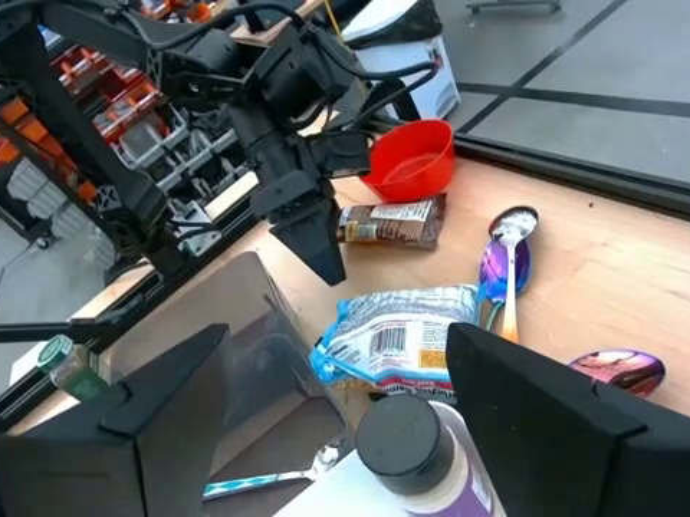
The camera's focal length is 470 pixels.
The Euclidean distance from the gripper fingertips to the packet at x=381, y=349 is 25.2 centimeters.
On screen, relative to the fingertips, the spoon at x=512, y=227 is higher.
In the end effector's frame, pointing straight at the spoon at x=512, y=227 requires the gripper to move down.
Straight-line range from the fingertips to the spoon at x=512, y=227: 36.5 centimeters.
